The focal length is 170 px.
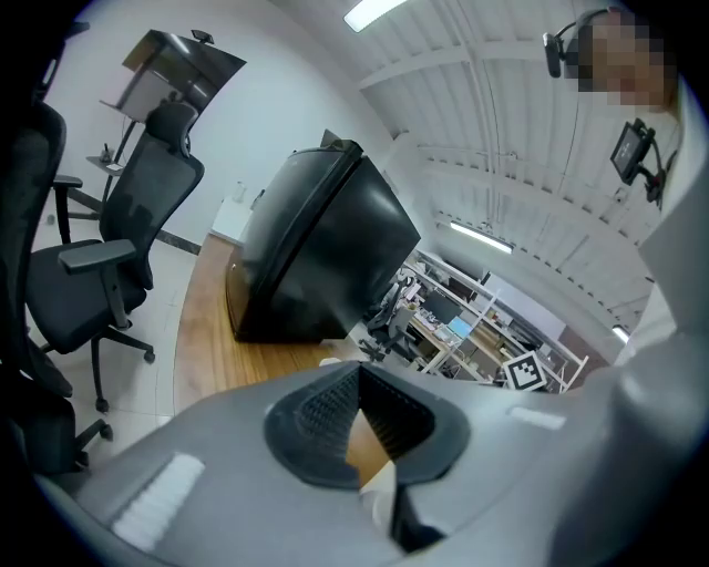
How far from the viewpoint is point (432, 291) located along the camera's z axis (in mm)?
2760

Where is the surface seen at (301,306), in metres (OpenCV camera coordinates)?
(-0.131, 0.060, 0.385)

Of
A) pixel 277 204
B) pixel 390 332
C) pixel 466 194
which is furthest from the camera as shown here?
pixel 466 194

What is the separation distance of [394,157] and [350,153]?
236.0cm

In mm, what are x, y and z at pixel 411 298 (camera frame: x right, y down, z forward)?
(991, 319, 2952)

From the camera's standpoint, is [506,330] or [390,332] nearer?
[390,332]

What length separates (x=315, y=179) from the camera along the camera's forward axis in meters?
0.27

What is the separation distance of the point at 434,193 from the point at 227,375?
3708mm

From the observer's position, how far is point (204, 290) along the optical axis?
360 mm

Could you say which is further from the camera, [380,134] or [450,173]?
[450,173]

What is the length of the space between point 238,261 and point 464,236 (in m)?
4.35

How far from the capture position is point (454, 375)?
2.62 metres

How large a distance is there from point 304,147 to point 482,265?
160.49 inches

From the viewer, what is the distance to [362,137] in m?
1.70

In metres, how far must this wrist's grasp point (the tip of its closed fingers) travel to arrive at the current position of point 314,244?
0.26

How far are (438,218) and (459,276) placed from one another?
1.39 m

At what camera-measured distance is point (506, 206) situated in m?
1.83

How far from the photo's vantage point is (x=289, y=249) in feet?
0.96

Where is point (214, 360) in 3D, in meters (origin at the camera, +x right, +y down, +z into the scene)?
(-0.276, 0.154, 0.248)

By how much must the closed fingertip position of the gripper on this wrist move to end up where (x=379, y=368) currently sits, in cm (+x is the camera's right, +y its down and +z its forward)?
(0.6, 0.1, -1.4)

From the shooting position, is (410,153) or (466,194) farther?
(466,194)

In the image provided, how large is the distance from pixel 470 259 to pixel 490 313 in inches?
64.96

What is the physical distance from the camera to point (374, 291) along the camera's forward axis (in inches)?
21.14

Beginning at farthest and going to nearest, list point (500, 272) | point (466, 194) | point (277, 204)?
point (500, 272)
point (466, 194)
point (277, 204)

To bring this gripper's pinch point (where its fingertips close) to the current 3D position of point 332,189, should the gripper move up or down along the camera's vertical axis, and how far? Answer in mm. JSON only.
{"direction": "up", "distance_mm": 215}

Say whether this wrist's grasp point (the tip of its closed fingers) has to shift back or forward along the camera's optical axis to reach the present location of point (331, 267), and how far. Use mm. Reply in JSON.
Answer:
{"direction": "forward", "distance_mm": 263}

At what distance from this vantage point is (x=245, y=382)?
0.26 meters
